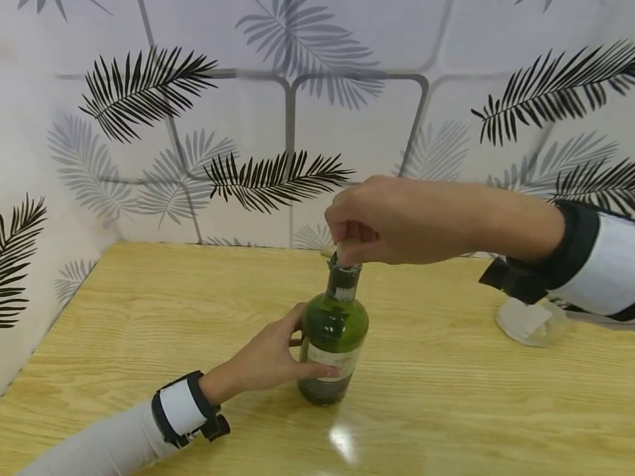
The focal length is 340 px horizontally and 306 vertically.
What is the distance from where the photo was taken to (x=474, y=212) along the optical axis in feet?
0.715

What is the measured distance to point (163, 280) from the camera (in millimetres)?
658

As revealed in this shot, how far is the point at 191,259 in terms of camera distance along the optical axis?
0.709 metres

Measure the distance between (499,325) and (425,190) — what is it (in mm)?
499

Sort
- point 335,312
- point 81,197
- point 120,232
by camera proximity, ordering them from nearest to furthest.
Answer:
point 335,312 < point 81,197 < point 120,232

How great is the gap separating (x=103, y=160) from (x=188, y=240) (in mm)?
247

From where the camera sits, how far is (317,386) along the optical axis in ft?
1.443

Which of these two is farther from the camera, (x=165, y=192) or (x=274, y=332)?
(x=165, y=192)

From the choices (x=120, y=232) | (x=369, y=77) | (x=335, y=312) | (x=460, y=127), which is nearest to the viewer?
(x=335, y=312)

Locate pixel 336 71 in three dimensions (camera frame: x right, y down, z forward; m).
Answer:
(0.026, -0.255, 0.480)

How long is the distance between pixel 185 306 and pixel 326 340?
34.3cm

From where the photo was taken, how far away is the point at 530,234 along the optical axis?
20.6 centimetres

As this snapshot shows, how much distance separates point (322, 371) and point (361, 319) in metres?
0.082

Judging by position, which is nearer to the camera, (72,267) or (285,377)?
(285,377)

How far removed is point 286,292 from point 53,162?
480 mm

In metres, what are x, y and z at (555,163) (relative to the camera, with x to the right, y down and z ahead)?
(0.377, -0.132, 0.598)

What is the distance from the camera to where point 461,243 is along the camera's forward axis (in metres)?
0.223

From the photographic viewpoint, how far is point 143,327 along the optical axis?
1.854 feet

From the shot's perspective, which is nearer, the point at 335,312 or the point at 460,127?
the point at 335,312

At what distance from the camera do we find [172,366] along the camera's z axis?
518 mm

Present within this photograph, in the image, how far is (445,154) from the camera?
0.577 metres

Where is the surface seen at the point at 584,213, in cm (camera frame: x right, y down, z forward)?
(14.4, -1.5, 20.5)

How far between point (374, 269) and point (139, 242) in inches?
20.49
